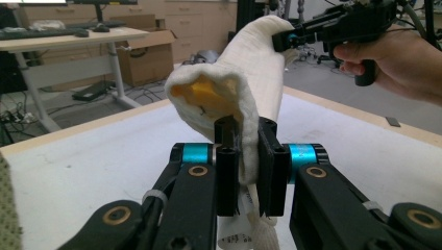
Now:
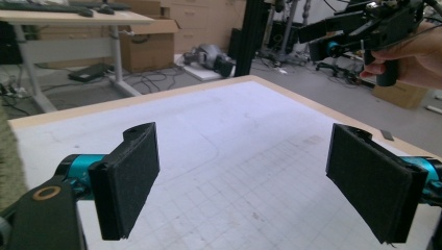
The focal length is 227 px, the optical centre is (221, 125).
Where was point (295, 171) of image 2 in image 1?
hidden
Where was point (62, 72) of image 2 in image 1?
[66, 93]
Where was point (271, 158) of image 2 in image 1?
hidden
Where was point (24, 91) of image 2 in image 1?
[31, 116]
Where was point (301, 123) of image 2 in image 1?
[300, 119]
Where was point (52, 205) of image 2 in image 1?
on the gripper
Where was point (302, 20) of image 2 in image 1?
[298, 15]
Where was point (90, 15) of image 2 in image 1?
[86, 35]
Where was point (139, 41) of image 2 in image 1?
[137, 55]
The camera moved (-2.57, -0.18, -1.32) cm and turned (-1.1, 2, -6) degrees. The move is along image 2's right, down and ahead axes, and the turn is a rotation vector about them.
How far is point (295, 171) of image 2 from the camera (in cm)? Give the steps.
In image 1: hidden, so can't triangulate
Depth by eye ≈ 36.7 cm
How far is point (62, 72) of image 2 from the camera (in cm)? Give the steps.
In image 1: (66, 93)
Lens distortion: small
Without the rotation = (66, 93) rotated by (1.1, -2, 6) degrees = (58, 71)
Shift in x = 58 − 62 = -4 px, too small to triangulate
Depth by eye ≈ 218.6 cm
